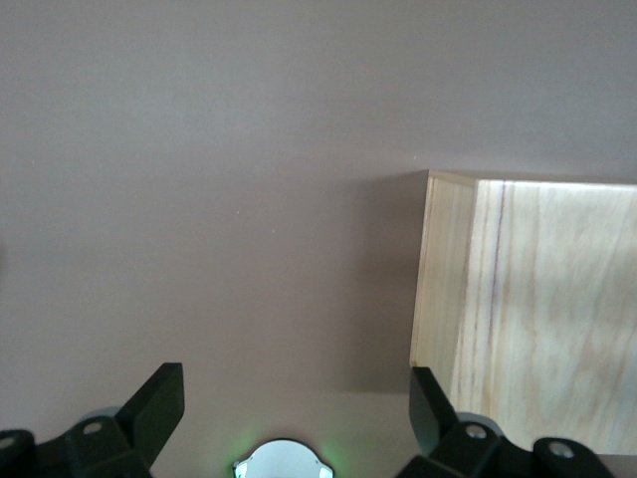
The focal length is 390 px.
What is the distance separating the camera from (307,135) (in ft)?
2.000

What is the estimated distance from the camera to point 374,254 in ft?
2.137

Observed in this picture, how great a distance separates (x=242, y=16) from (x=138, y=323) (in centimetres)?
53.7

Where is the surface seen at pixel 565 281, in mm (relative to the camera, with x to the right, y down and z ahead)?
(281, 44, 441)

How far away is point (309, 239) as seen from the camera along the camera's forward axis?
64.7cm

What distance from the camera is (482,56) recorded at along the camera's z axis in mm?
579

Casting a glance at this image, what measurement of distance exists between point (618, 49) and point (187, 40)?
0.648 metres

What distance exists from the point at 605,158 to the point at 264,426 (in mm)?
752

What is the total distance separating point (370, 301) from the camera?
67.0 centimetres

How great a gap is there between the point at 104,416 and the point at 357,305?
571 mm

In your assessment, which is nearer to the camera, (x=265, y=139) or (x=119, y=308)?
(x=265, y=139)

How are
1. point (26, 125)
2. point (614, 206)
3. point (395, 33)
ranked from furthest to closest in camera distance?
point (26, 125)
point (395, 33)
point (614, 206)

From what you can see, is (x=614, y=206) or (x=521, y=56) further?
(x=521, y=56)

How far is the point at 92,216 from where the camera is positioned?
2.113 feet

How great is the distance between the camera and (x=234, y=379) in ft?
2.327

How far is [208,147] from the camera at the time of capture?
0.616m

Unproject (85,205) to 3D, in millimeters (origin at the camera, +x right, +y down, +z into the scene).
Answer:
(-396, -63, 640)

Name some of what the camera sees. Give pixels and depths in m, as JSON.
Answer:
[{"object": "brown table", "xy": [200, 199], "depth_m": 0.635}, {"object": "box", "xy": [528, 340], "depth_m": 0.458}]
